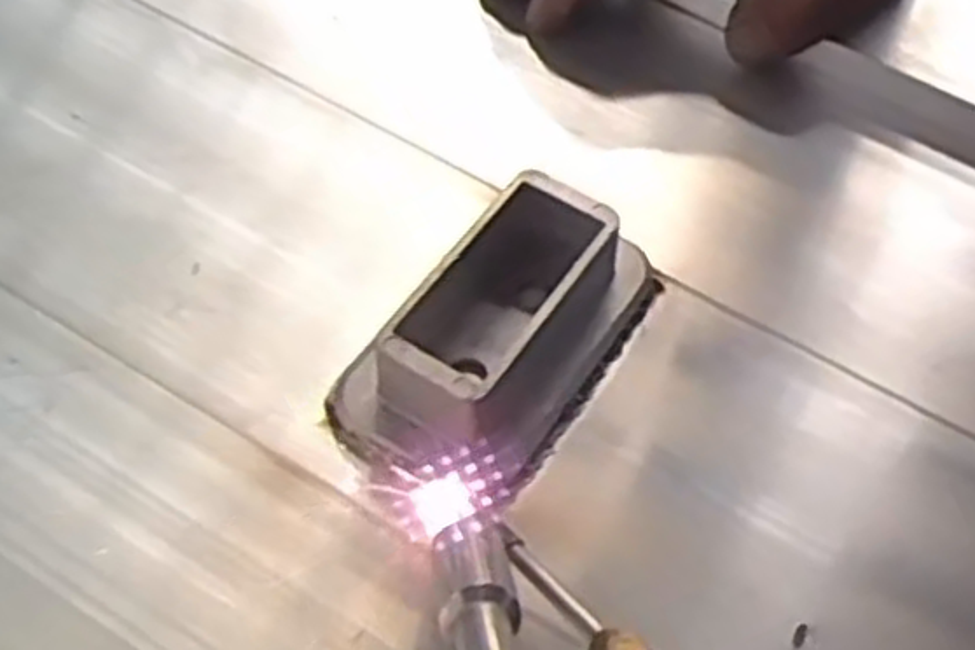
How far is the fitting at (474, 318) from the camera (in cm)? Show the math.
Edge pixels: (614, 210), (376, 481)
Actual size ≈ 10.0 cm
Size in pixels = √((614 - 376)² + (481 - 210)²) = 361 px
Focal length ≈ 1160 px
Depth = focal length · actual size / size in pixels = 1160 · 10.0 / 361 = 32.1 cm
